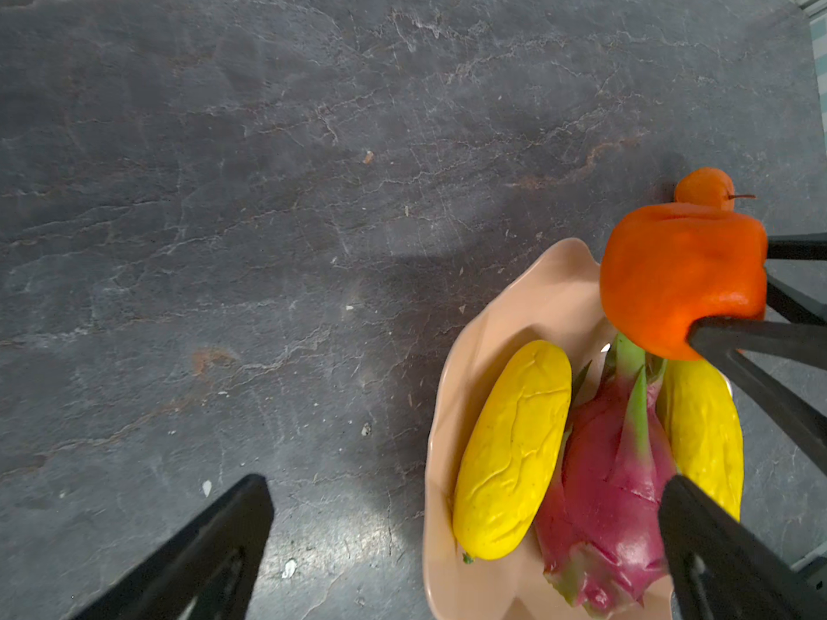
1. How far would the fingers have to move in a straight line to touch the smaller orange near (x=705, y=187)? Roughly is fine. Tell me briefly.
approx 39 cm
